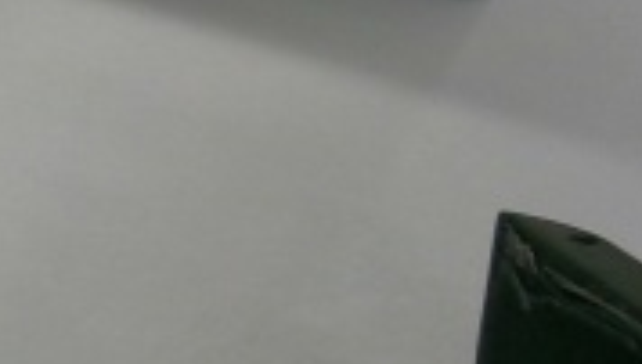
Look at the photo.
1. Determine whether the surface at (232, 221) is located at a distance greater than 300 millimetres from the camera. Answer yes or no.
no
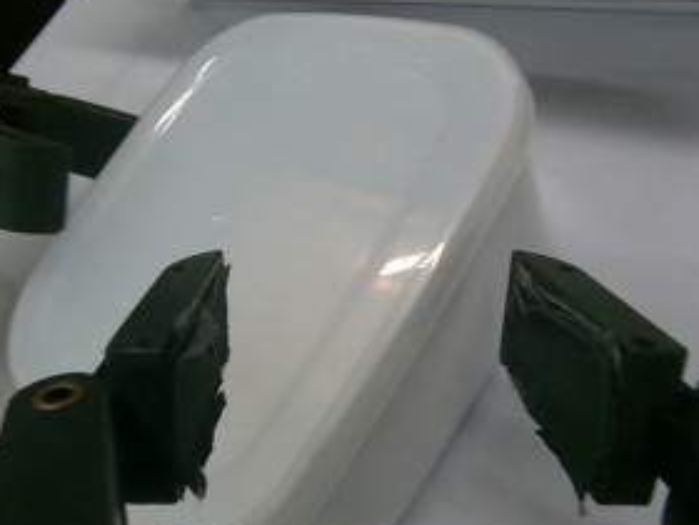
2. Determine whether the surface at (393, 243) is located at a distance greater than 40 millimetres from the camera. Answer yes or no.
yes
